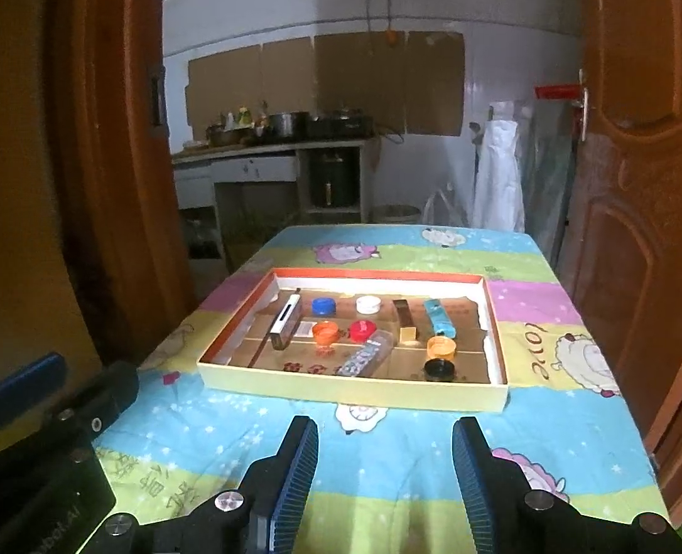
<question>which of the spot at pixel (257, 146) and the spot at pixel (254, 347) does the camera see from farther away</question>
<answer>spot at pixel (257, 146)</answer>
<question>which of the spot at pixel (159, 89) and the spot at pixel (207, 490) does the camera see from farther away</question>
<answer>spot at pixel (159, 89)</answer>
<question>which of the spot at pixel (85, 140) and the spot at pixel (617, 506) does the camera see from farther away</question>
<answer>spot at pixel (85, 140)</answer>
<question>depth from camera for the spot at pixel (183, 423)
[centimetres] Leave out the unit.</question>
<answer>32.9</answer>
